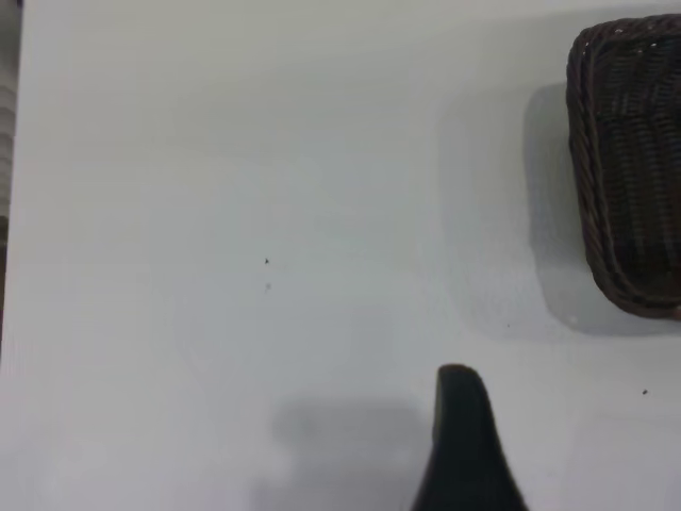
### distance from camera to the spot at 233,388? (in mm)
480

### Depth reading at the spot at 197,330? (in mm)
493

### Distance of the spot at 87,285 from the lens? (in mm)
507

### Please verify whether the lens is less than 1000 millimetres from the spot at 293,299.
Yes.

